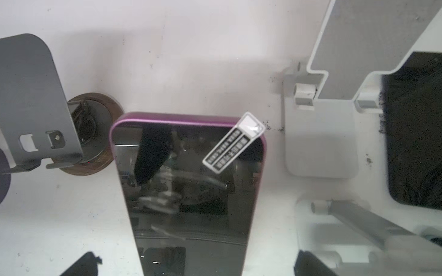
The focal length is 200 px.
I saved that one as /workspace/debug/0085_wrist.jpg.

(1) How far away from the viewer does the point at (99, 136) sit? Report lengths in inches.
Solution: Roughly 8.4 in from the viewpoint.
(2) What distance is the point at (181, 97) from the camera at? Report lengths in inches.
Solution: Estimated at 9.3 in.
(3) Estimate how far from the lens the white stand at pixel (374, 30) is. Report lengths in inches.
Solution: 5.8 in, roughly.
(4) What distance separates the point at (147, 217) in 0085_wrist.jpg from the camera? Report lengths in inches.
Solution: It's 4.4 in away.
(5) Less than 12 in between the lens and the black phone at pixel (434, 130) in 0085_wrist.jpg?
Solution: Yes.
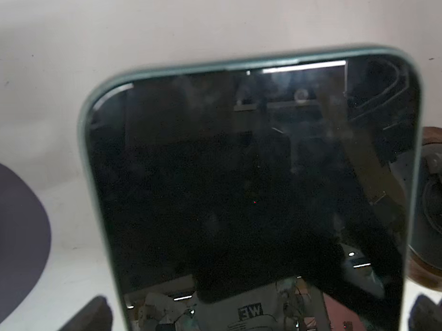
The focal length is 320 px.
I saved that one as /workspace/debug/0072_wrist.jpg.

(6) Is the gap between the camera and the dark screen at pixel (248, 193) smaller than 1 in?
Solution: No.
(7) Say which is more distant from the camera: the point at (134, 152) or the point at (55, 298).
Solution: The point at (55, 298), by depth.
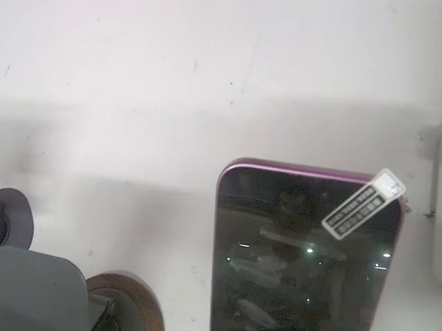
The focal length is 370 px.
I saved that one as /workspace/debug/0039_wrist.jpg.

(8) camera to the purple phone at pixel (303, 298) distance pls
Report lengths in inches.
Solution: Roughly 6.2 in.
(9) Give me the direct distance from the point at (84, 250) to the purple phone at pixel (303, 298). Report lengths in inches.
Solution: Roughly 8.0 in.
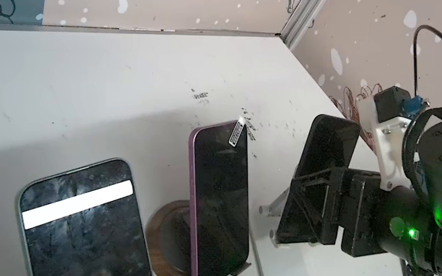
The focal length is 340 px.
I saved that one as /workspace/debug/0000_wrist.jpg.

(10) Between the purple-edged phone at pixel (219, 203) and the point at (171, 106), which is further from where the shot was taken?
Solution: The point at (171, 106) is deeper.
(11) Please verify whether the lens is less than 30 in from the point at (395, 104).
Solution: Yes.
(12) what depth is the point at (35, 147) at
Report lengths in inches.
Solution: I'd say 16.2 in.
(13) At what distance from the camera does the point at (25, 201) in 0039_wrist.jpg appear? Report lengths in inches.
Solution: I'd estimate 12.9 in.
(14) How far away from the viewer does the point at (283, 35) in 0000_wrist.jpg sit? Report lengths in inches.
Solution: That's 35.1 in.
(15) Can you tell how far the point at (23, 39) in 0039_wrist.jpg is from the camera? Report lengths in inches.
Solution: Looks like 16.6 in.
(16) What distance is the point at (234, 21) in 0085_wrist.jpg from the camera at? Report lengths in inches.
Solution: About 10.4 in.
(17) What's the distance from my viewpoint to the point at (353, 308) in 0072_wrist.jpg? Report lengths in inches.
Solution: Estimated at 3.4 in.
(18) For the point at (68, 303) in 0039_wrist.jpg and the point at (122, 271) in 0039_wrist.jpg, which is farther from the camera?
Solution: The more distant is the point at (122, 271) in 0039_wrist.jpg.
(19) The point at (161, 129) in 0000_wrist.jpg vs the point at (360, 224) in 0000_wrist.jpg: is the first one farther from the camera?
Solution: Yes.
